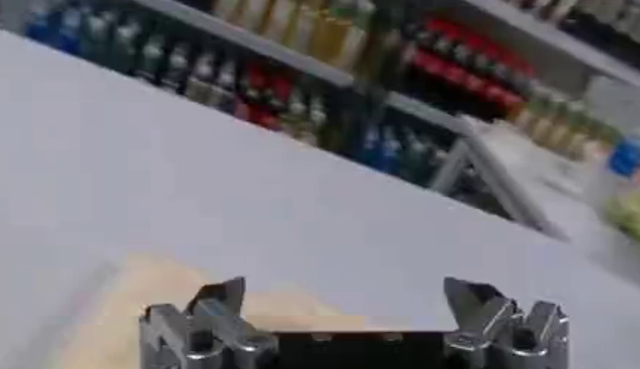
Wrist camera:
the point at (578, 306) z distance from camera	64 centimeters
distant one of the point at (295, 122), the point at (142, 163)	The point at (295, 122)
the point at (495, 6) depth	139 centimeters
Distance (the point at (492, 140), the point at (474, 145))	5 centimeters
the point at (28, 55) depth estimate	55 centimeters
measured depth of the point at (474, 145)	126 centimeters
camera-to-point at (492, 140) distance	124 centimeters
point-to-point distance the point at (295, 122)–the point at (142, 163)	101 centimeters
